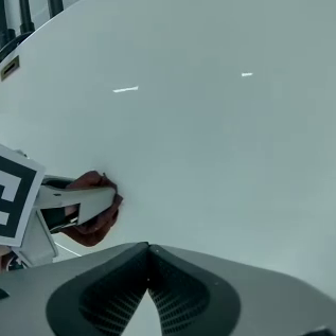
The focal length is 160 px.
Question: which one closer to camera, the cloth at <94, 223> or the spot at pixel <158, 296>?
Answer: The spot at pixel <158, 296> is the nearer one.

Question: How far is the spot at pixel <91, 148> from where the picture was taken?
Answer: Approximately 21.9 cm.

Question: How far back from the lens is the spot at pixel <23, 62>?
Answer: That's 20.6 cm.

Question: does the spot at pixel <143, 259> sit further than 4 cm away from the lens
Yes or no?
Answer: yes

